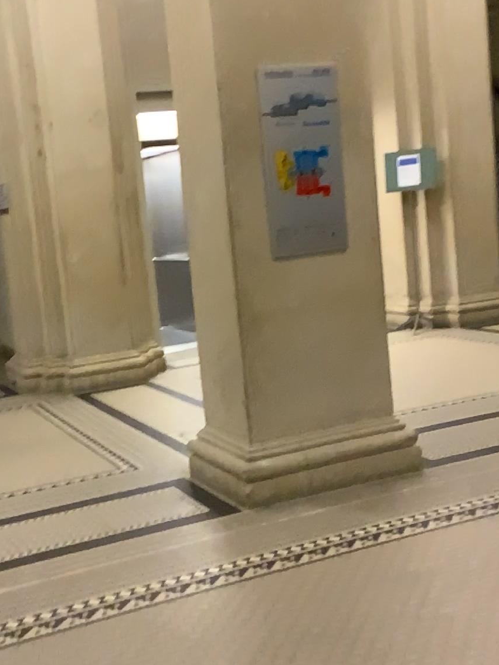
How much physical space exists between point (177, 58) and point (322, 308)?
4.62ft

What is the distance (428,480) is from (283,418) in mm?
776

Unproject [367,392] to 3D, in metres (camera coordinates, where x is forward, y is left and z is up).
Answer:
(4.82, -0.60, -0.30)

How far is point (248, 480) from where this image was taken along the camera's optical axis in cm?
455

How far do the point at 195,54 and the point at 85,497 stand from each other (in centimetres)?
227

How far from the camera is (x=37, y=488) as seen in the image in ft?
16.0

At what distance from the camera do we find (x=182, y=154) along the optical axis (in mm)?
4667

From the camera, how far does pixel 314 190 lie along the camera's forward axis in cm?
458

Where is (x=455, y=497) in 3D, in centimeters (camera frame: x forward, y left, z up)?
(439, -94, -76)

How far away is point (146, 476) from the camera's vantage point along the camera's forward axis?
4.93 meters

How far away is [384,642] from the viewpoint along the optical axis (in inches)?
121

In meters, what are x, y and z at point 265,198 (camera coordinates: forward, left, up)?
(4.46, -0.08, 0.64)

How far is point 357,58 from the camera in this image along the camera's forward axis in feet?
15.3

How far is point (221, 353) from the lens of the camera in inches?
180

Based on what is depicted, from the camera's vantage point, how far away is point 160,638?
10.5 ft
